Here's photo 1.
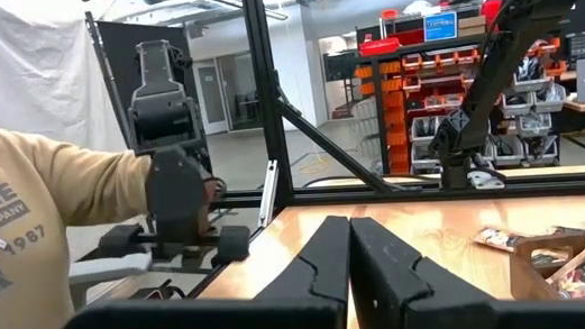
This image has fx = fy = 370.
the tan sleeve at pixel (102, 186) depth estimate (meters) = 0.50
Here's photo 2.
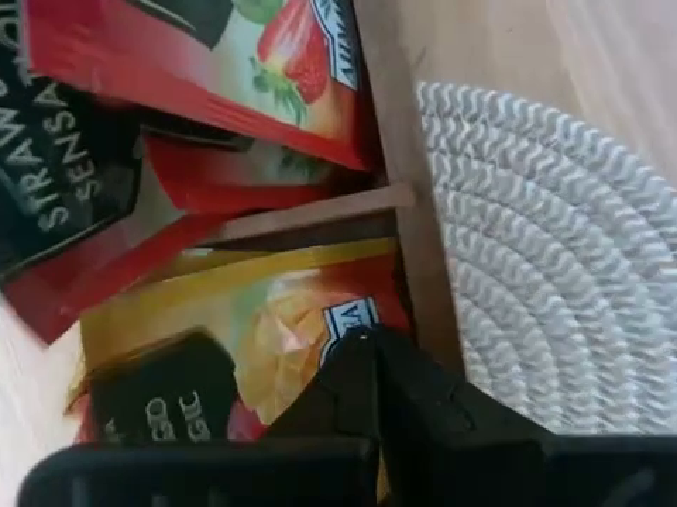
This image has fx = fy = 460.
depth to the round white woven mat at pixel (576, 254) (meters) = 0.13
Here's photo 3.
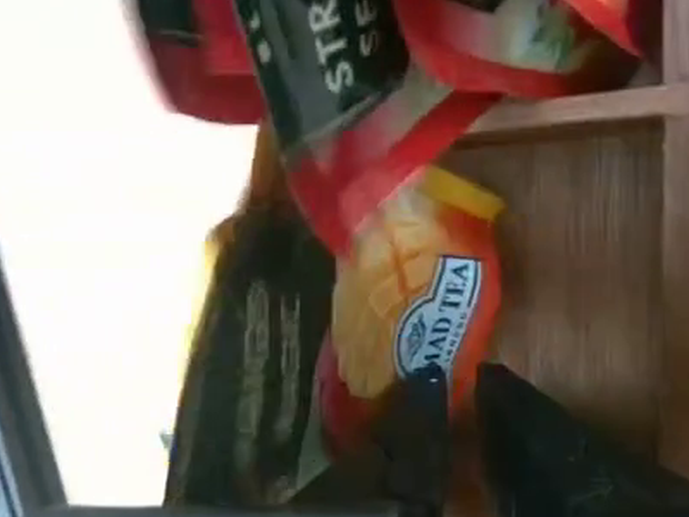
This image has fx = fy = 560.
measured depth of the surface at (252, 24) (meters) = 0.08
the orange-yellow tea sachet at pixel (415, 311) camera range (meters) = 0.10
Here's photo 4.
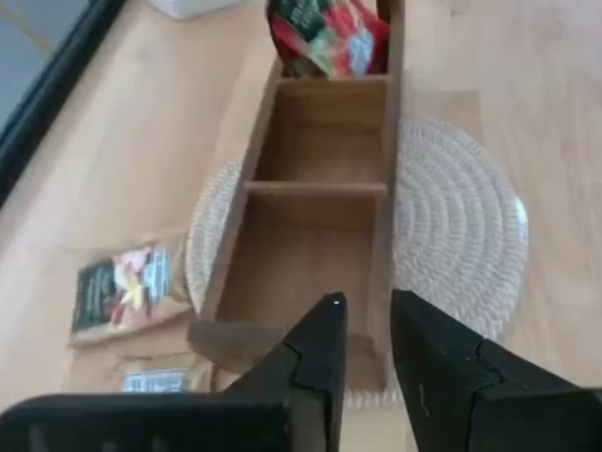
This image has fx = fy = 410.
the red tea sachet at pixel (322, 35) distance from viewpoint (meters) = 0.23
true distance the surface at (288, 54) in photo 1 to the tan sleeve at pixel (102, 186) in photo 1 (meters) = 4.44
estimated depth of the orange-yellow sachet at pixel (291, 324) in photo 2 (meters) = 0.10
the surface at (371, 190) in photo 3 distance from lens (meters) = 0.09
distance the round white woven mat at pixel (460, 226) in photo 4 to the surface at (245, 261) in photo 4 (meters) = 0.12
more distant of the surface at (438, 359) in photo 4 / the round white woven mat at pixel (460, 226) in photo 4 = round white woven mat at pixel (460, 226) in photo 4
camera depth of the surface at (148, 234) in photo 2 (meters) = 0.08
